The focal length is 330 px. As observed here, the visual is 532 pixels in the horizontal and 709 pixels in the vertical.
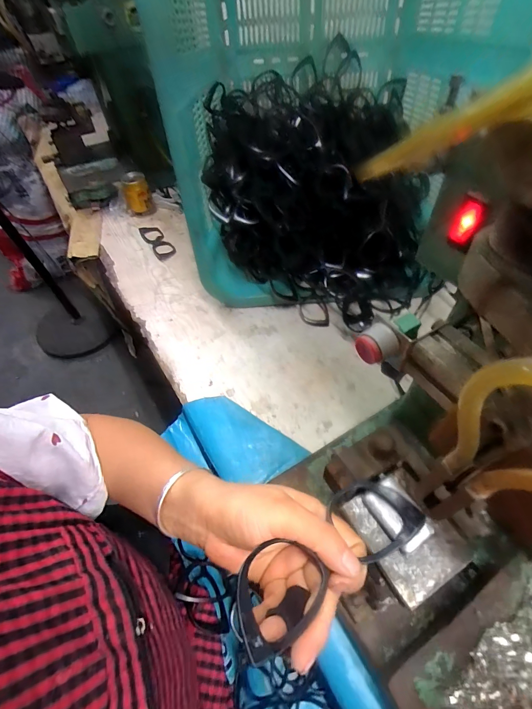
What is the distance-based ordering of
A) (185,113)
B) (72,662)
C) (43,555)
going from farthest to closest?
(185,113)
(43,555)
(72,662)

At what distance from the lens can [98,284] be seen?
95.9 cm

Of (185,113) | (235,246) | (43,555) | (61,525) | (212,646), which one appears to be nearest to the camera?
(43,555)

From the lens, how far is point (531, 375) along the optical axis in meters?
0.100

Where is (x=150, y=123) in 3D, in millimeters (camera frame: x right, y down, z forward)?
(-308, -617, 878)

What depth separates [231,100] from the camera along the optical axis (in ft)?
2.232

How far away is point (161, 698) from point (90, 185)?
102.8cm

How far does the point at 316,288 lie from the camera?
0.677 m

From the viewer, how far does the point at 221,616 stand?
0.414 metres

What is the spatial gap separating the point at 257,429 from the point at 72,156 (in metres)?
1.062

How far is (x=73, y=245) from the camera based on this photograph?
31.71 inches

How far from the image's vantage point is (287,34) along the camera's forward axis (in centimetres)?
67.3

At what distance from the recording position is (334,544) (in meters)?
0.218

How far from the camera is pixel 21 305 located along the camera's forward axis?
1.850m

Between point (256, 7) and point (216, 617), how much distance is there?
1011mm

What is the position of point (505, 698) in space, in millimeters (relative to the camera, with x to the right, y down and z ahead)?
(204, 292, 280)

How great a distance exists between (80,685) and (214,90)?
840mm

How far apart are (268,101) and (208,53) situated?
0.487 feet

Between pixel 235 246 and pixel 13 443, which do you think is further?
pixel 235 246

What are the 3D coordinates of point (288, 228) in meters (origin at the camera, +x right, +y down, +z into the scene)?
(0.042, -0.238, 0.621)

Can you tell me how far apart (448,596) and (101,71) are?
1.174 metres

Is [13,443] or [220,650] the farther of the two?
[220,650]

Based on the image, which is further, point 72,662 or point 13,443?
point 13,443
